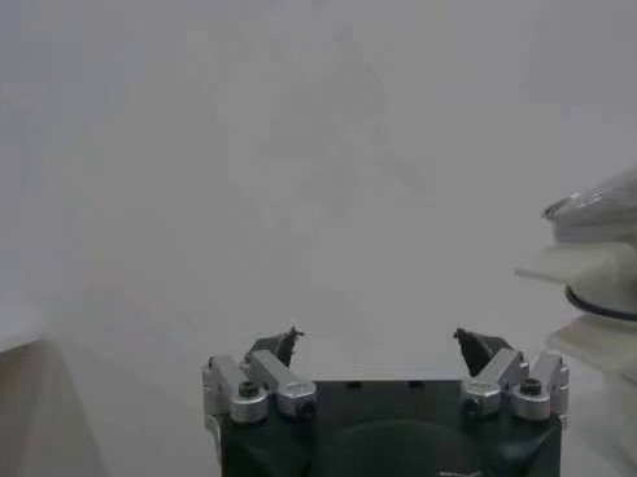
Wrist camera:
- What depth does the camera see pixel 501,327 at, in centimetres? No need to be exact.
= 58
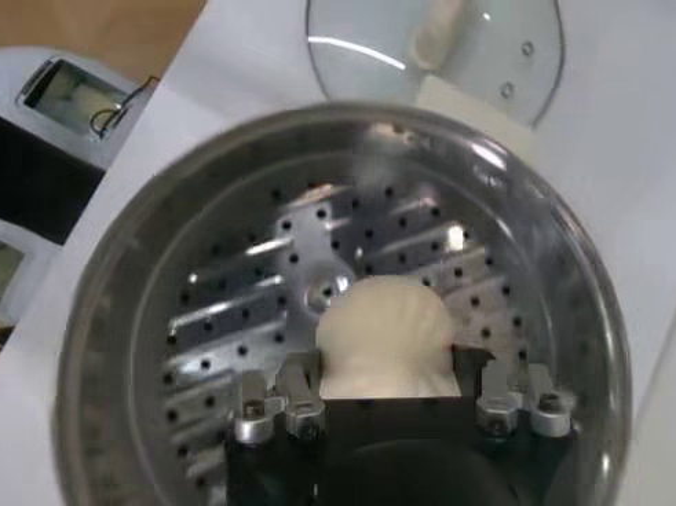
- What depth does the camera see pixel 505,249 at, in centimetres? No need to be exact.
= 31
